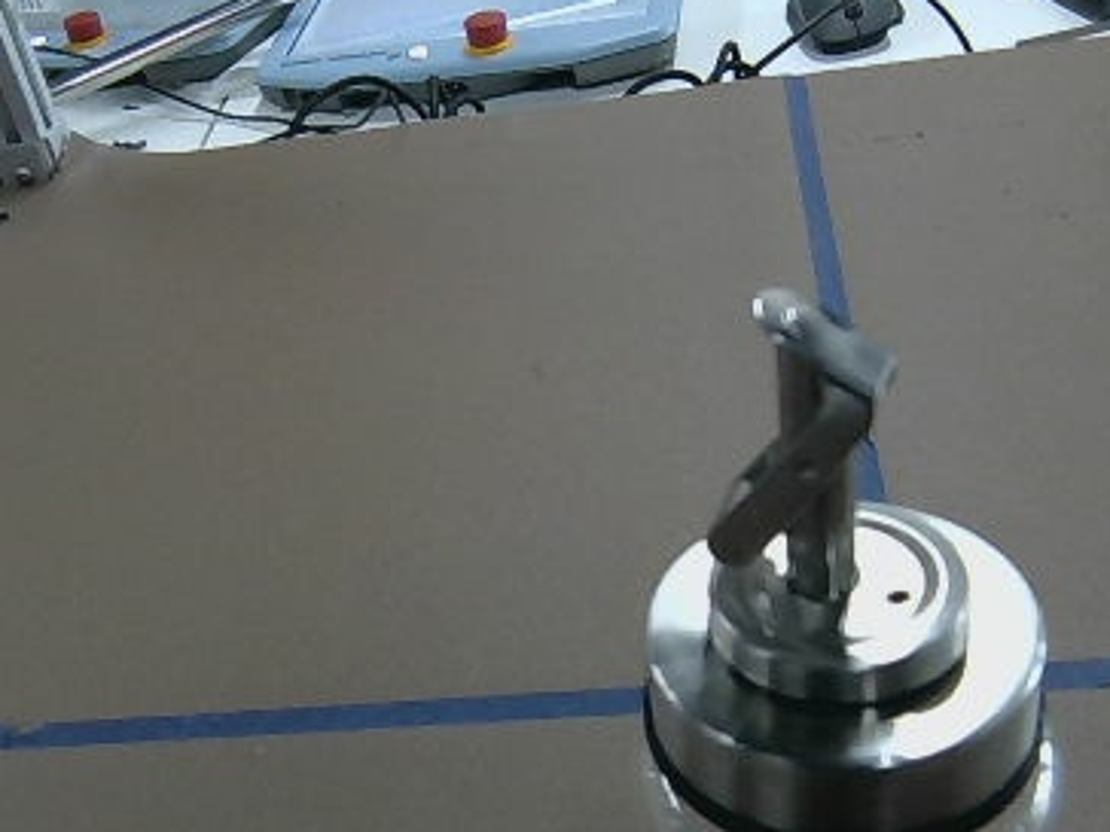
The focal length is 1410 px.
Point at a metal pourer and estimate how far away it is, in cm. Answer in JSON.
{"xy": [843, 696], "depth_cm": 17.0}
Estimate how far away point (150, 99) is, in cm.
106.2
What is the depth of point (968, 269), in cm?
53.6
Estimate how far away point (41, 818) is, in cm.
40.1
